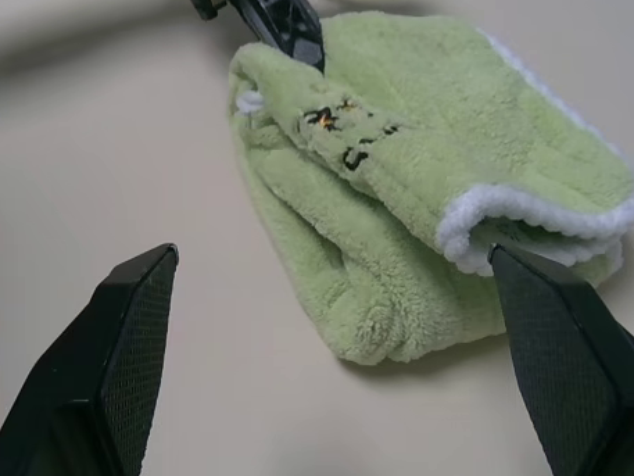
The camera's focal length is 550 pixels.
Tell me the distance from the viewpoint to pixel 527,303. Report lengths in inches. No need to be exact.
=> 4 inches
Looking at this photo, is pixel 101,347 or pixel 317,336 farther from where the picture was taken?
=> pixel 317,336
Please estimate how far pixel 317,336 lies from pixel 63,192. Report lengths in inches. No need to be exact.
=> 6 inches
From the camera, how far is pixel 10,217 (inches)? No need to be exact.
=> 11 inches
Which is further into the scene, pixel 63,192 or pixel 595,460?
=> pixel 63,192
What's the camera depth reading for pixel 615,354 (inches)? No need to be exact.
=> 3 inches
